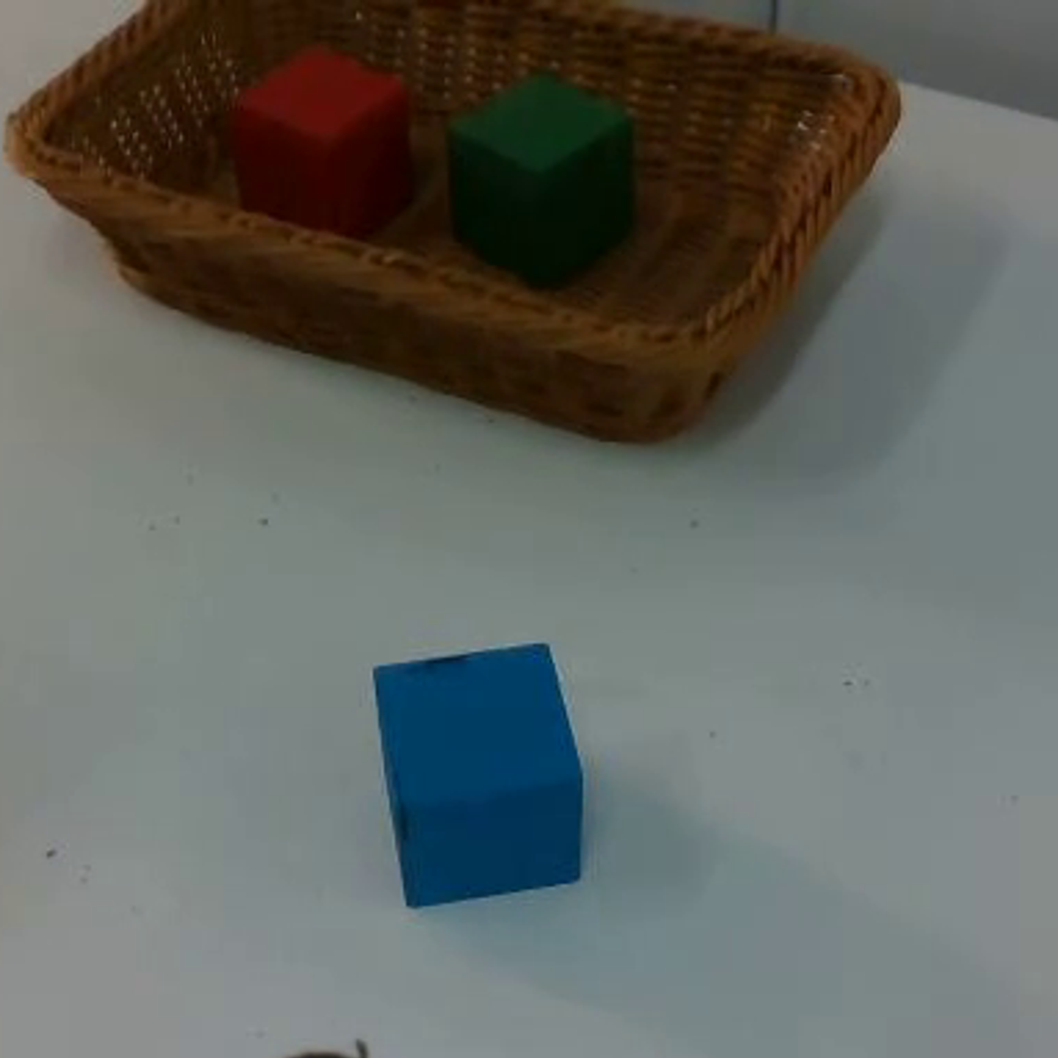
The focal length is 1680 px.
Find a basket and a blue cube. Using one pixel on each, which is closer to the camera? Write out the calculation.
Basket: at (446, 330), depth ≈ 57.4 cm
Blue cube: at (479, 774), depth ≈ 43.5 cm
Compare the depths: 43.5 < 57.4
Answer: blue cube
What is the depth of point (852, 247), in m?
0.660
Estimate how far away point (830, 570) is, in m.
0.545
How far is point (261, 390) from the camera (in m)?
0.621
